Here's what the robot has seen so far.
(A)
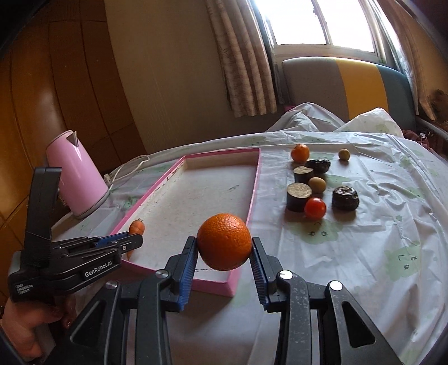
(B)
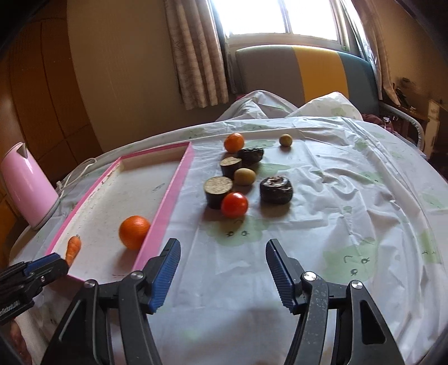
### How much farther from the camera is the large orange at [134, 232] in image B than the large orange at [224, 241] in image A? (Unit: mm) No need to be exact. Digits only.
57

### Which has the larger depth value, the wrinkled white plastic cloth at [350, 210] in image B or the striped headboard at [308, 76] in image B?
striped headboard

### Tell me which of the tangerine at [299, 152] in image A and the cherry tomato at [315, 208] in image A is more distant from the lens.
tangerine

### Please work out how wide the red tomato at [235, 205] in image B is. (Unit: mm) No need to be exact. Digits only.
30

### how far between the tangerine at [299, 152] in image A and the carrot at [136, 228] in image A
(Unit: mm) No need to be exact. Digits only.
311

